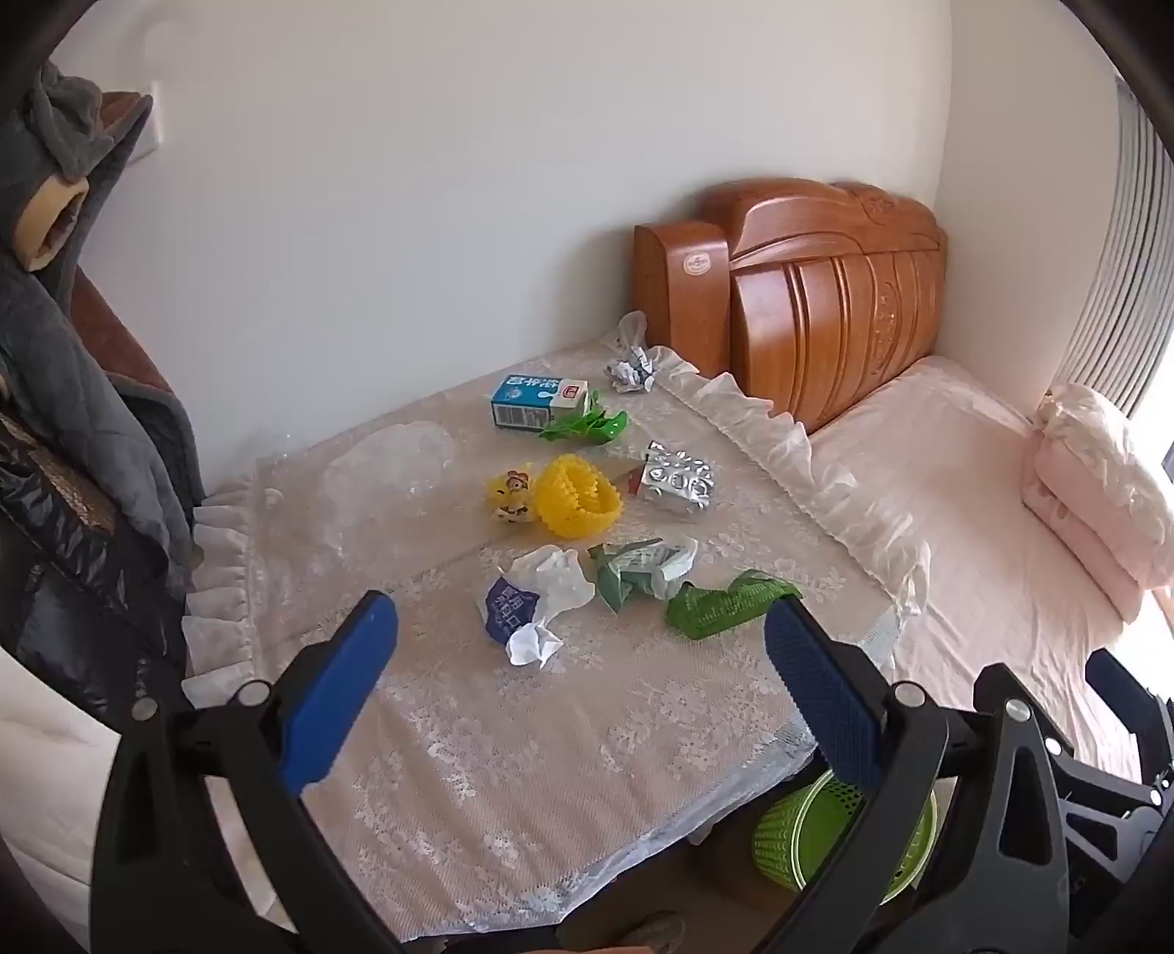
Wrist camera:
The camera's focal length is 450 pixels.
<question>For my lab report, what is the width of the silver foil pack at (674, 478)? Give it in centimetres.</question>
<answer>7.5 centimetres</answer>
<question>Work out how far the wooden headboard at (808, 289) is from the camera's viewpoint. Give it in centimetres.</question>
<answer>74.3 centimetres</answer>
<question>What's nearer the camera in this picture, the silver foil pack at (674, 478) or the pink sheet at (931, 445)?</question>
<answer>the silver foil pack</answer>
